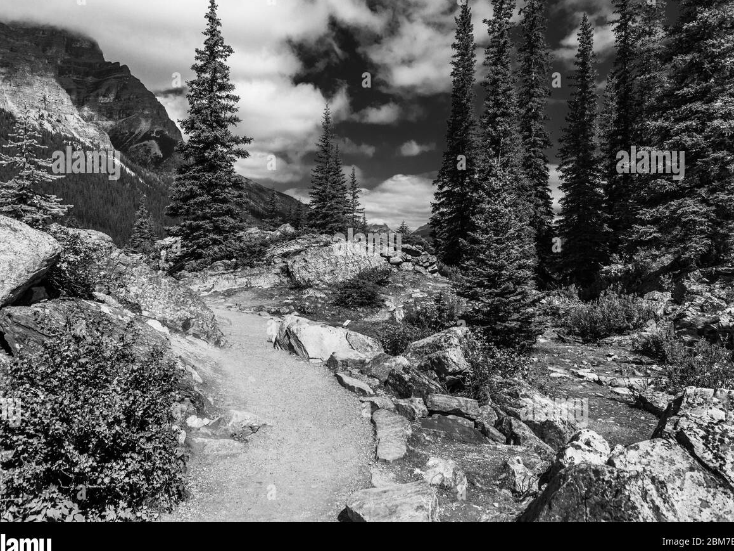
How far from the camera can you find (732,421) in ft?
13.7

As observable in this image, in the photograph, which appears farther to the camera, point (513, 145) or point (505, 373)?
point (513, 145)

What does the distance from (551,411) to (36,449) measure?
8.40 m

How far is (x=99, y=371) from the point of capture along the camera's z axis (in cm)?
529

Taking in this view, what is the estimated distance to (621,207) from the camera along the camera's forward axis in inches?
844

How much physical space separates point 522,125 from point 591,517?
1307 inches

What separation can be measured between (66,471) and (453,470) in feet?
16.5

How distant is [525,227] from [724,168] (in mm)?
9056

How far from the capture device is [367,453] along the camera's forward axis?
6.67 metres

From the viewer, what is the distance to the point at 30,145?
10.8 m

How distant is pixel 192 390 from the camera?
25.3ft

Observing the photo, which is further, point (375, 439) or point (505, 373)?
point (505, 373)

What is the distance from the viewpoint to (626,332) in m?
13.0

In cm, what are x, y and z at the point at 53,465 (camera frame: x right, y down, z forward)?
(-358, 217, 423)

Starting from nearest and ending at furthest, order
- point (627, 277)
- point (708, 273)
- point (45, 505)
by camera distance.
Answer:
point (45, 505), point (708, 273), point (627, 277)

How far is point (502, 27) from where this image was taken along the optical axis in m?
26.9

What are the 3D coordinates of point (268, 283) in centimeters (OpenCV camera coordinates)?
(-558, 46, 2091)

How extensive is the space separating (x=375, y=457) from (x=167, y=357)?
16.4 feet

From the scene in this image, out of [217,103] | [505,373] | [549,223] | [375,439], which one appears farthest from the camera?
[549,223]

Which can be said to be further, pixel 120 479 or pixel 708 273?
pixel 708 273

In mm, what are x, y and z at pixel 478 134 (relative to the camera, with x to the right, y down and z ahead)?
(8447, -10638, 27939)

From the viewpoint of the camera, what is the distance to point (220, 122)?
24.3 m

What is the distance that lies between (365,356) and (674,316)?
10712 millimetres
